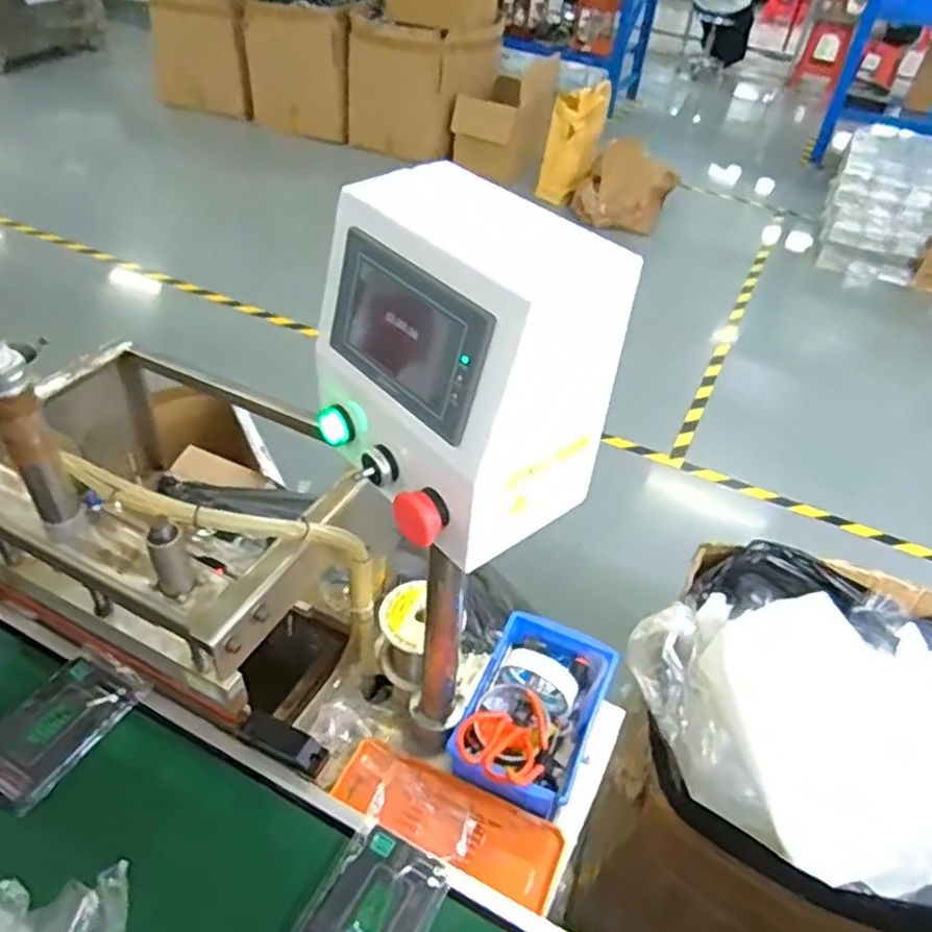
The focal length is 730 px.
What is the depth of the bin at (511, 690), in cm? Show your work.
Edge pixels: (577, 631), (494, 795)
True size ≈ 20.6 cm
Size in pixels = sqrt((577 - 494)^2 + (795 - 631)^2) = 184 px
Distance = focal length * true size / size in pixels = 730 * 20.6 / 184 = 81.7 cm
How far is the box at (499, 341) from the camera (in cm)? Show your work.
Edge pixels: (466, 170), (466, 572)
True size ≈ 28.0 cm
Size in pixels = 572 - 170 = 402 px
Distance = focal length * true size / size in pixels = 730 * 28.0 / 402 = 50.8 cm
